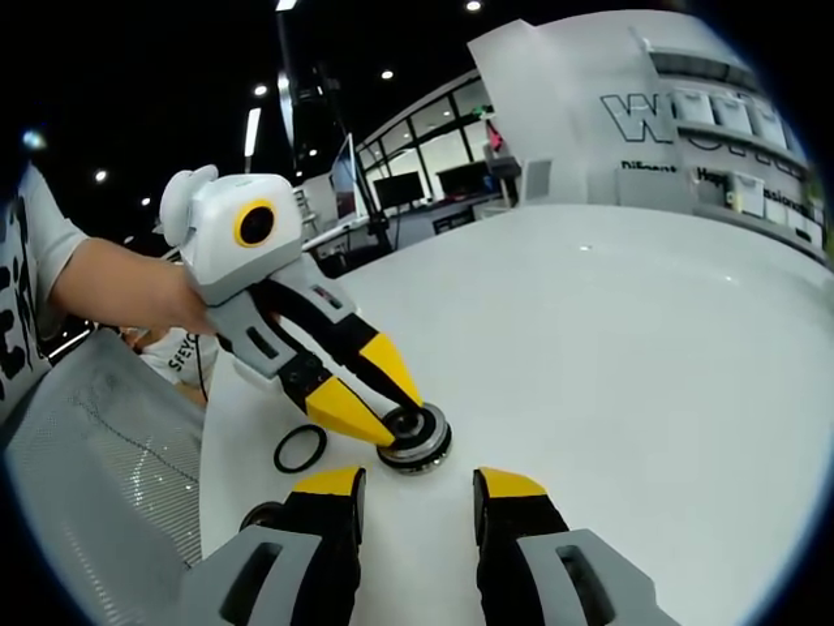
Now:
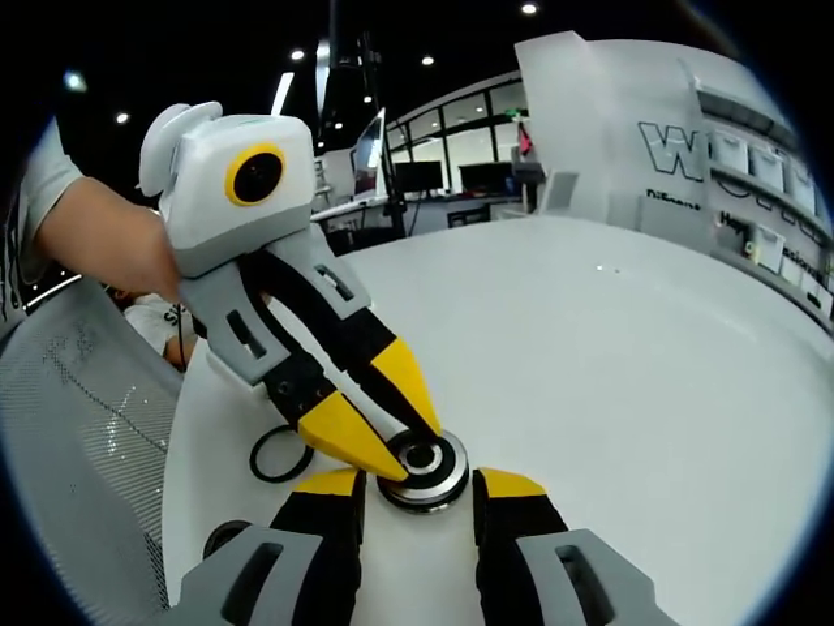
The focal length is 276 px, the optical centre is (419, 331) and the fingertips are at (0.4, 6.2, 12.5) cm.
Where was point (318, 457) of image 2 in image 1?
[330, 445]
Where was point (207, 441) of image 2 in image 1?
[236, 444]
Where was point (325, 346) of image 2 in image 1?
[324, 346]
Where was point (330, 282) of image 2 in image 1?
[324, 297]
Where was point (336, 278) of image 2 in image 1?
[328, 293]
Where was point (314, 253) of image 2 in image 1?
[309, 276]
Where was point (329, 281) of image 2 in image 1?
[323, 296]
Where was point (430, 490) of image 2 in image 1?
[418, 448]
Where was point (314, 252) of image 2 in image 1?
[308, 275]
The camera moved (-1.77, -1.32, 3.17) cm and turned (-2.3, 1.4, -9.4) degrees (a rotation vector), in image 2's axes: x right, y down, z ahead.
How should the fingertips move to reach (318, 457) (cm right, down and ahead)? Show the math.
In image 1: (330, 445)
Lens distortion: too large to triangulate
Depth ≈ 14.0 cm
Right of the camera ≈ -5.8 cm
Down from the camera ≈ 7.3 cm
Offset = (right, down, depth) - fingertips = (-5.8, 7.3, 14.0) - (0.4, 6.2, 12.5) = (-6.2, 1.1, 1.5) cm
Would closing now pinch that exact spot? no
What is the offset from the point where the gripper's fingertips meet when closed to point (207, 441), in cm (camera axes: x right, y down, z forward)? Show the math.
In image 1: (236, 444)
Lens distortion: too large to triangulate
Depth ≈ 14.7 cm
Right of the camera ≈ -15.6 cm
Down from the camera ≈ 8.1 cm
Offset = (right, down, depth) - fingertips = (-15.6, 8.1, 14.7) - (0.4, 6.2, 12.5) = (-16.0, 1.9, 2.2) cm
Would closing now pinch that exact spot? no
